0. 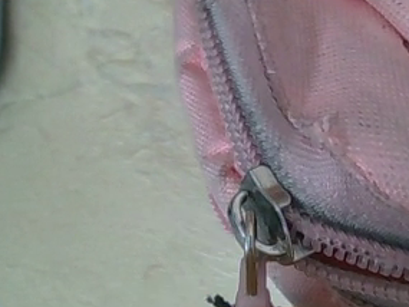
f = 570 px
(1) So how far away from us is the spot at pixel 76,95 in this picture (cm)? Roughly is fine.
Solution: 25 centimetres.
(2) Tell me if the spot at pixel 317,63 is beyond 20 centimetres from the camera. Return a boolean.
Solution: False
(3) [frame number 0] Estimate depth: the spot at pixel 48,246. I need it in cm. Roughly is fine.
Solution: 26 centimetres.
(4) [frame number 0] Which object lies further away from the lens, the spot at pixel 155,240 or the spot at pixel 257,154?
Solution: The spot at pixel 155,240.
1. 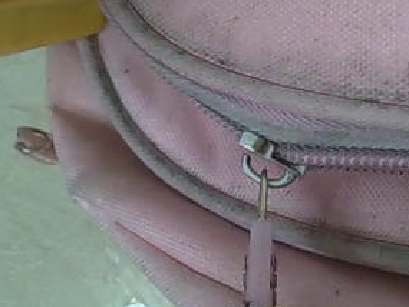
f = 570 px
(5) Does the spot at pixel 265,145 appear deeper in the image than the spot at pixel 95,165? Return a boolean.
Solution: False
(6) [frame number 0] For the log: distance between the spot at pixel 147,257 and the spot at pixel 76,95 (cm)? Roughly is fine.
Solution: 8 centimetres.
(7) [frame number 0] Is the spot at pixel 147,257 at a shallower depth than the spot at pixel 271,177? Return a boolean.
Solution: False
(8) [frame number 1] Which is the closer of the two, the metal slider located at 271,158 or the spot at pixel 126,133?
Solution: The metal slider located at 271,158.
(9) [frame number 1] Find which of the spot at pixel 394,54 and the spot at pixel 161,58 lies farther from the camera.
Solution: The spot at pixel 161,58.
